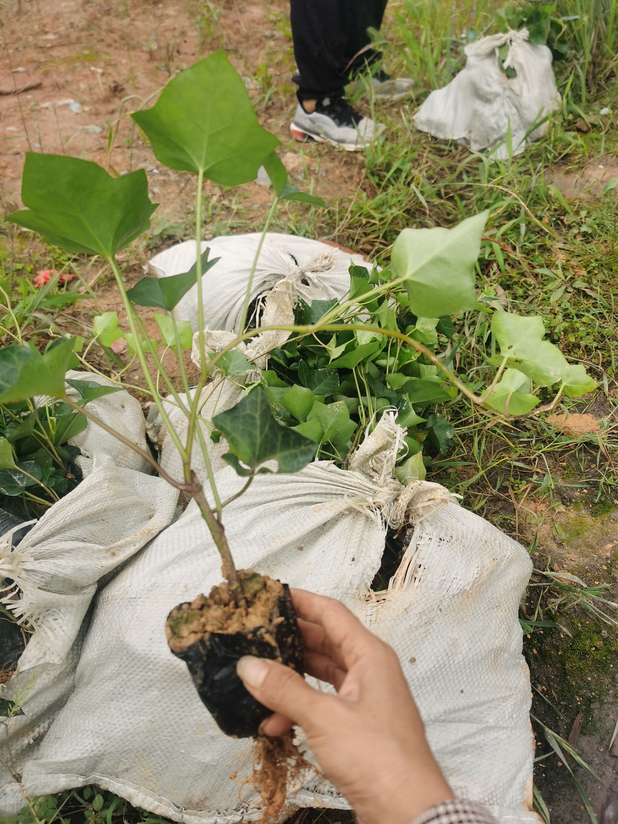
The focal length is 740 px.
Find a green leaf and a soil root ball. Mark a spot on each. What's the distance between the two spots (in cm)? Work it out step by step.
Green leaf: at (82, 204), depth ~ 43.2 cm
Soil root ball: at (231, 640), depth ~ 43.5 cm
Gap in the image plane ~ 27.0 cm
Depth gap = 43.5 - 43.2 = 0.3 cm
Distance = sqrt(gap in the image plane**2 + depth gap**2) = sqrt(27.0**2 + 0.3**2) = 27.0 cm
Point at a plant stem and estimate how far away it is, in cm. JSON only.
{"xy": [143, 361], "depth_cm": 47.5}
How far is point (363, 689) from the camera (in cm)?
41.0
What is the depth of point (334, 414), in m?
0.606
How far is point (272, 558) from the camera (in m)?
0.574
